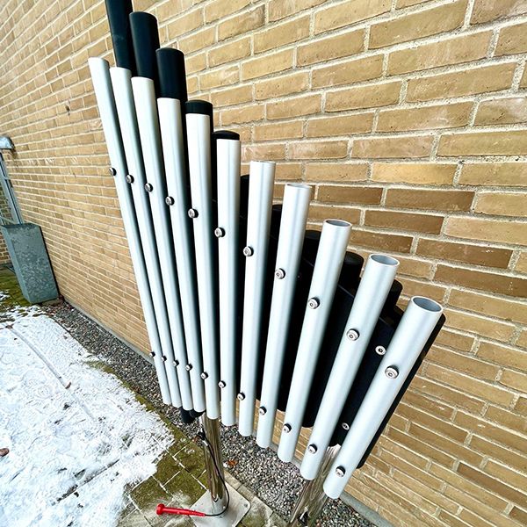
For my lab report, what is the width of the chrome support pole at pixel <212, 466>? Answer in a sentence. That'd be about 65 millimetres.
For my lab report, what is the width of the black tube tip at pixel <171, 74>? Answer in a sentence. That'd be about 50 millimetres.
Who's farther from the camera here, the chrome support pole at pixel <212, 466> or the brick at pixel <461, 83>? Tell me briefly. Looks like the chrome support pole.
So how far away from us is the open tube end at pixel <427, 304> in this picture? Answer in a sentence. The open tube end at pixel <427, 304> sits about 514 millimetres away.
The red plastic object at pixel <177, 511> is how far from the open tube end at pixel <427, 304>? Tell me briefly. Just about 1311 millimetres.
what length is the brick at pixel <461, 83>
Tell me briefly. 251 millimetres, roughly.
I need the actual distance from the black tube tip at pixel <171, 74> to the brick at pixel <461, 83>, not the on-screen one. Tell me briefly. Looks like 655 millimetres.
